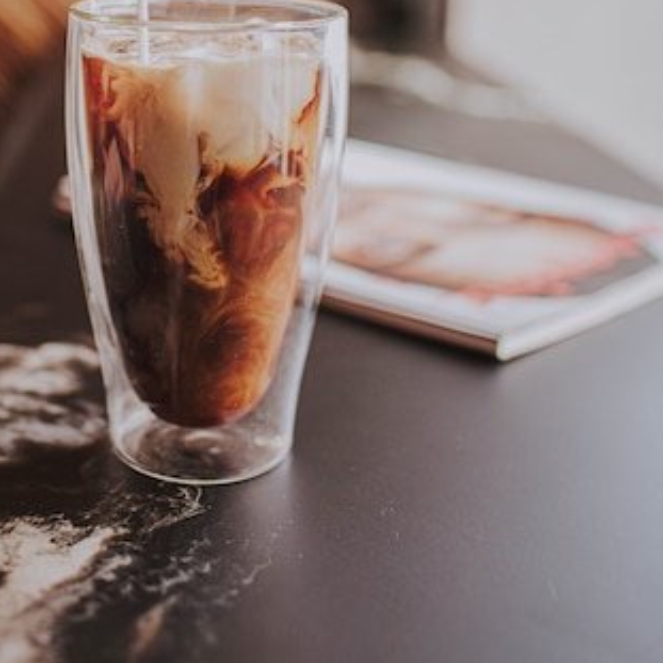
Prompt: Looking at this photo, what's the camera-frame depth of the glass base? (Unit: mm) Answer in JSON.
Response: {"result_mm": 543}

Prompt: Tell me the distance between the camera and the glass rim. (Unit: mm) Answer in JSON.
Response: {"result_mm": 600}

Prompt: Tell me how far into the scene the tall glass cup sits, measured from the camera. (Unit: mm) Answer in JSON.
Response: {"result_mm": 523}

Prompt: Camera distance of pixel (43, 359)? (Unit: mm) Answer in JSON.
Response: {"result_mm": 607}

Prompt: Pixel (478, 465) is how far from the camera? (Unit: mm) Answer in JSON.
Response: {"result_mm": 532}

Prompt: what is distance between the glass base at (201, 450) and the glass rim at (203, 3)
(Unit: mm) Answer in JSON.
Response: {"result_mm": 153}

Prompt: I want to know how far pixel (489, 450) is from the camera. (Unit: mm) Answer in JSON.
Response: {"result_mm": 541}

